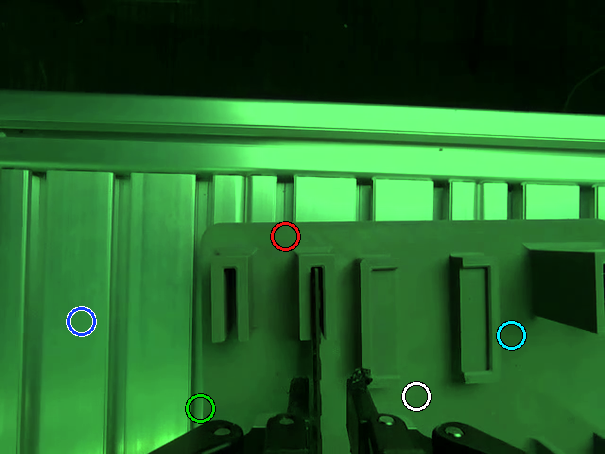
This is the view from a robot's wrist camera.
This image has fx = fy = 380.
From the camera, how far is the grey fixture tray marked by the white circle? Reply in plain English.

About 18.3 centimetres.

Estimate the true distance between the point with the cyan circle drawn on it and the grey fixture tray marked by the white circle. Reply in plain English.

Roughly 5.7 centimetres in a straight line.

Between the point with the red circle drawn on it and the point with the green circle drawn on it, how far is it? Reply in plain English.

It comes to 9.3 centimetres.

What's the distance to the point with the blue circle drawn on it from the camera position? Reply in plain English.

Depth: 17.8 centimetres.

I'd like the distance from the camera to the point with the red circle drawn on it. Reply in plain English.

That's 17.9 centimetres.

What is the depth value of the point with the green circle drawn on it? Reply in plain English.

It's roughly 18.1 centimetres from the lens.

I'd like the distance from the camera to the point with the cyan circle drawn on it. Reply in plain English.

Roughly 18.6 centimetres.

